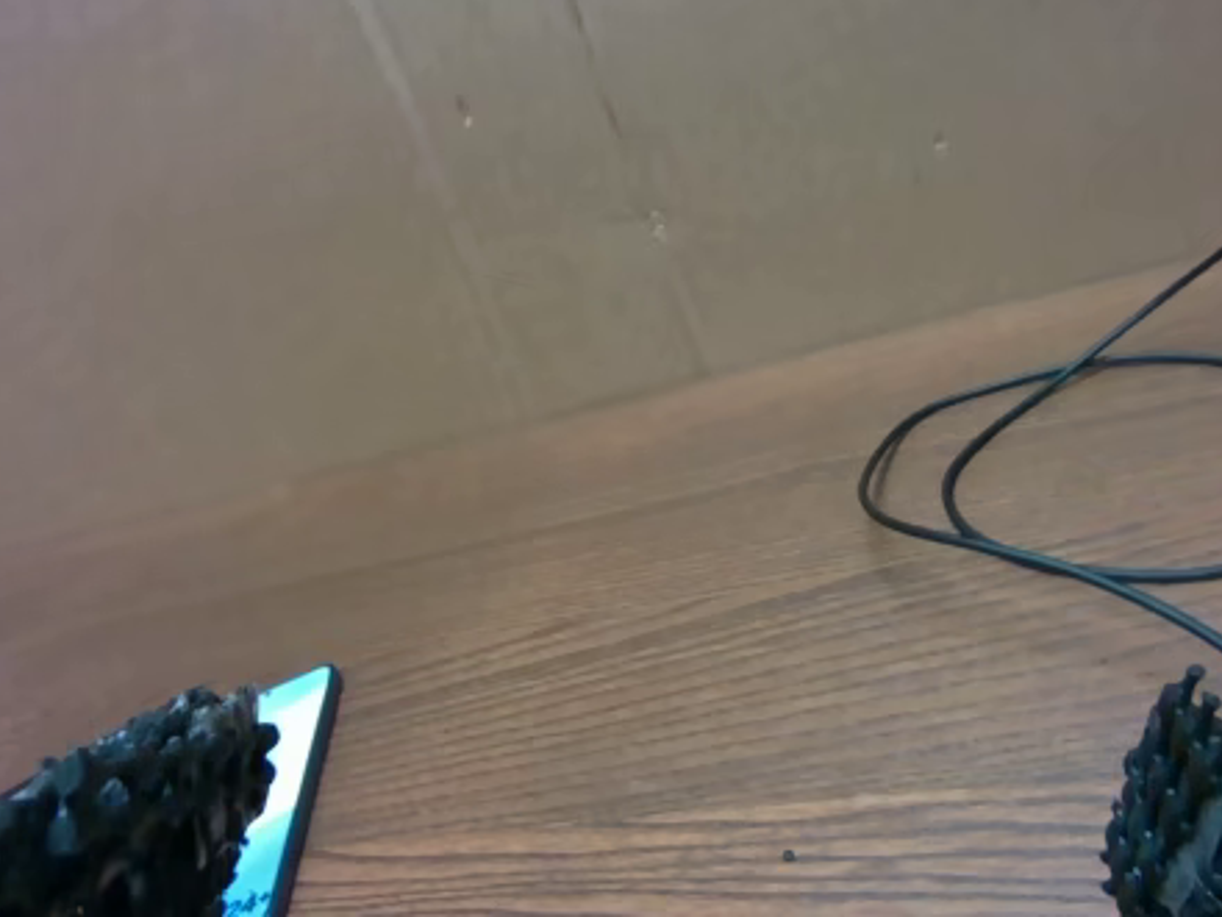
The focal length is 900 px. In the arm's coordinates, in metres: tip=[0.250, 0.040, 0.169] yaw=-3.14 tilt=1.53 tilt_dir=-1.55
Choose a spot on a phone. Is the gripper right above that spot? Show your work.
Phone: pixel (301, 704)
Spot straight below the gripper: below the picture
Offset right in the picture ~ -0.277 m
Offset up in the picture ~ 0.262 m
Picture right, in the arm's axes = (cos(yaw), sin(yaw)) = (cos(-3.14), sin(-3.14)) = (-1.000, -0.002)
Picture up, in the arm's axes = (-sin(yaw), cos(yaw)) = (0.002, -1.000)
Move = offset right * picture right + offset up * picture up = -0.277 * (-1.000, -0.002) + 0.262 * (0.002, -1.000) = (0.278, -0.261) m
New position = tip + move = (0.250, 0.040) + (0.278, -0.261) = (0.528, -0.221) m
Distance to move = sqrt(0.278**2 + (-0.261)**2) = 0.381 m
Lined up (within 0.02 m)? 0.381 >= 0.02, so no
